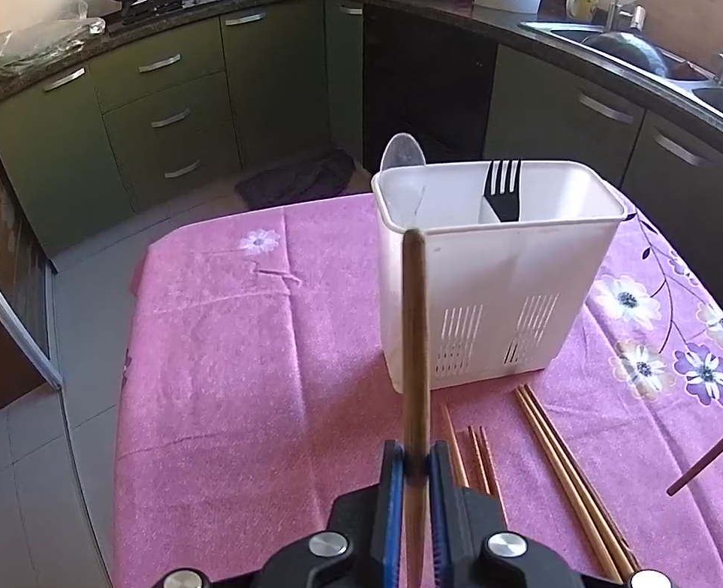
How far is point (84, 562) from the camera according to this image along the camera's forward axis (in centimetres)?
84.6

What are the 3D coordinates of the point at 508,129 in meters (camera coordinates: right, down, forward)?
(0.347, -0.409, 1.039)

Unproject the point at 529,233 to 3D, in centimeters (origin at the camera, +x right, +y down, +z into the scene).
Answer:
(8.8, -3.4, 23.2)

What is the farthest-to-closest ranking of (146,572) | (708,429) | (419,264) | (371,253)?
(371,253), (708,429), (146,572), (419,264)

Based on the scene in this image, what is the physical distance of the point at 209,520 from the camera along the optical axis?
274mm

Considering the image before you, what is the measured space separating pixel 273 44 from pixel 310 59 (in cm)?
17.5

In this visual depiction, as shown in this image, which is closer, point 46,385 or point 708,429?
point 708,429

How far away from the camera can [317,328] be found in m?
0.389

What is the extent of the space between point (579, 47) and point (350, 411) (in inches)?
35.91

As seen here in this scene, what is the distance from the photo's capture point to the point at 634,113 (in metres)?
0.708

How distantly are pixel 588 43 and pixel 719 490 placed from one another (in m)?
1.039

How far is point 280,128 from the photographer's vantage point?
70.60 inches

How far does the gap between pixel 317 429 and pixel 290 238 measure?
0.223 m

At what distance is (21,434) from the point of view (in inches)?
42.83

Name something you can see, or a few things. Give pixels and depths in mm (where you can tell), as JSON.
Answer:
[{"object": "light wooden chopstick", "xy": [416, 339]}, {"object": "pale spoon", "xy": [403, 155], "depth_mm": 252}]

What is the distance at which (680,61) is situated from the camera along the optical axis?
0.874 meters

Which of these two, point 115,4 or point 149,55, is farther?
point 115,4

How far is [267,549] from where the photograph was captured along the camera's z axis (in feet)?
0.855
